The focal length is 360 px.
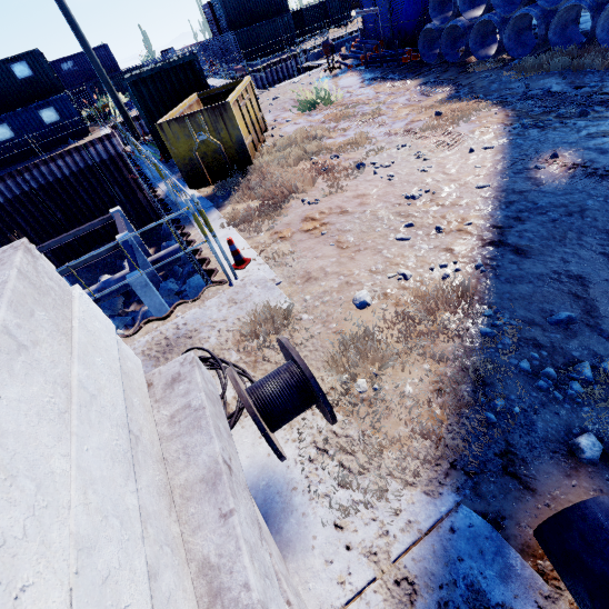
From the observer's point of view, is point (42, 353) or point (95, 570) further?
point (42, 353)

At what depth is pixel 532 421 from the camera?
2.61m

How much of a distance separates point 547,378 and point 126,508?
9.91ft

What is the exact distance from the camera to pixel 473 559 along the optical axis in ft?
7.14

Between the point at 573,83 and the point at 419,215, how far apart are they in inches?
244

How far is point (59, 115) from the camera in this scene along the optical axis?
2415cm

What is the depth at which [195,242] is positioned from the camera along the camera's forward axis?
23.2 ft

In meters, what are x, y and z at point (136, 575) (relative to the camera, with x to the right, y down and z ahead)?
(-0.43, 0.70, 0.94)

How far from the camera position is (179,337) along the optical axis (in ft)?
15.9

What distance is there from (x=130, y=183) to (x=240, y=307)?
81.8 ft

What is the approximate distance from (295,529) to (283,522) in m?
0.10

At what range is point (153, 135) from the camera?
40.1 feet

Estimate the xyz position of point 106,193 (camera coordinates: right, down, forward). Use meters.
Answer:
(-13.57, -7.61, 25.30)

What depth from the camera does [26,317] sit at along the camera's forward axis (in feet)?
3.98

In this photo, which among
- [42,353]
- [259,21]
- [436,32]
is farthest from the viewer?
[259,21]

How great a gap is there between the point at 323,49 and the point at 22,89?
21105mm

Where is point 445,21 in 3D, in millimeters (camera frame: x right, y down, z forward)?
(4886, -9778, 12077)

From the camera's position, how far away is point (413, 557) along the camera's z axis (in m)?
2.28

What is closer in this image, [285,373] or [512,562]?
[512,562]

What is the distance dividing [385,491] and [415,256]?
302cm

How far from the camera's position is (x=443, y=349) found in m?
3.27

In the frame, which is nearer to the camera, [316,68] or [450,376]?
[450,376]

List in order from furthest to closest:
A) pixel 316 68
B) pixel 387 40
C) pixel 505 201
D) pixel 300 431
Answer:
pixel 316 68, pixel 387 40, pixel 505 201, pixel 300 431
